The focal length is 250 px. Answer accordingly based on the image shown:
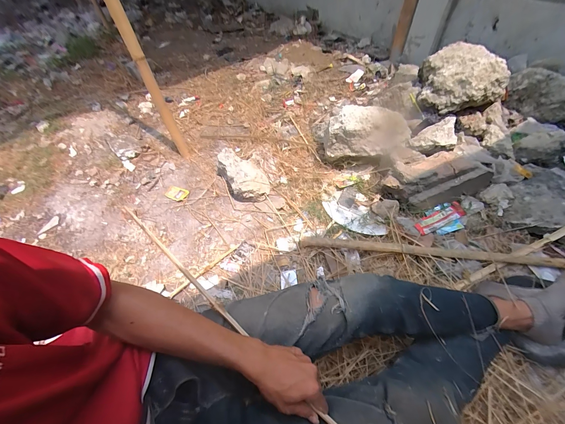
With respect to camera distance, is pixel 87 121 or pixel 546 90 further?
pixel 87 121

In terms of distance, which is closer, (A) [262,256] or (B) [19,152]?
(A) [262,256]

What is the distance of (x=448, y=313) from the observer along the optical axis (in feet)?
1.770

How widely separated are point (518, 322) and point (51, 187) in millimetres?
1762

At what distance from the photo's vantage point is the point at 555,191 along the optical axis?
848 millimetres

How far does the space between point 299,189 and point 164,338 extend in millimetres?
831

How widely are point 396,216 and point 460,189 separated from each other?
0.770 ft

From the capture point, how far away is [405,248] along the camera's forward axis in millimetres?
805

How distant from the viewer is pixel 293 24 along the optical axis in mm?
1865

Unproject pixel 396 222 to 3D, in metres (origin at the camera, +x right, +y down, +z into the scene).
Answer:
(0.410, 0.038, 0.887)

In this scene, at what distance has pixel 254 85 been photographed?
5.135 ft

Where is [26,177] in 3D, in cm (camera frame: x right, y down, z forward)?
(-124.3, -16.8, 119.1)

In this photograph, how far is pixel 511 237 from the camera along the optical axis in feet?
2.706

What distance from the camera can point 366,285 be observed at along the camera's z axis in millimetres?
495

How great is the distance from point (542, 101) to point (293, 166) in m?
1.119

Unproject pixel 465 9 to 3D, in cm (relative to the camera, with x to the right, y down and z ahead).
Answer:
(91.6, -101.1, 122.5)

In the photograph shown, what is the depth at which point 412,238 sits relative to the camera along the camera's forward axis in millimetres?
836

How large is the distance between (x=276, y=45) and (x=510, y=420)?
232.1 centimetres

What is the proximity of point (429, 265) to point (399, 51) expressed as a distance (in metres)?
1.452

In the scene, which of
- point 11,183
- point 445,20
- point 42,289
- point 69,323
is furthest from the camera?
point 445,20

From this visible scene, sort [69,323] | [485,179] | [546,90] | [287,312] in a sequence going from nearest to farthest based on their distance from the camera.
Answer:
[69,323] < [287,312] < [485,179] < [546,90]

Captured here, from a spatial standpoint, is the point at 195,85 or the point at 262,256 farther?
the point at 195,85

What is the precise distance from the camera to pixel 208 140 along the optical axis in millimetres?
1344
